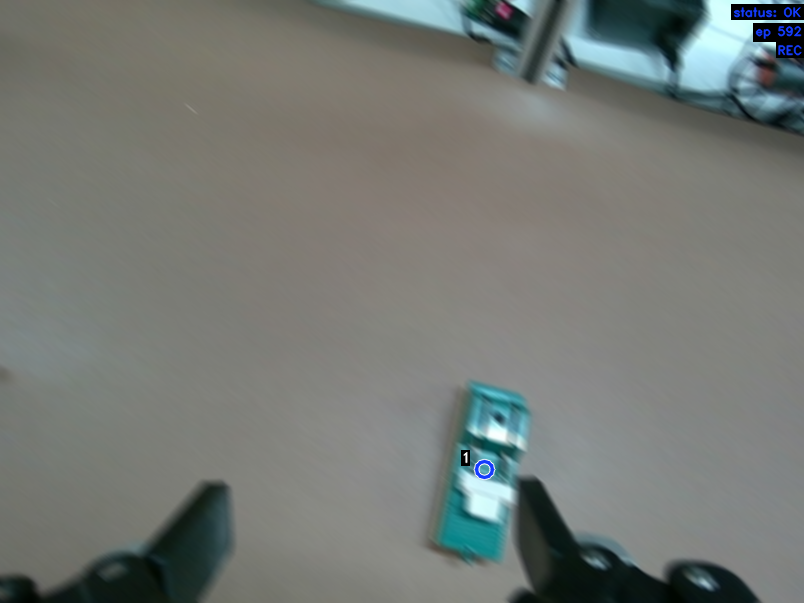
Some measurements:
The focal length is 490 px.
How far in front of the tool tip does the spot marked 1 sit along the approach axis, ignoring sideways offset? 17.0 centimeters
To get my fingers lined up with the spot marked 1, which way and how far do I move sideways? Right: 6.5 centimeters
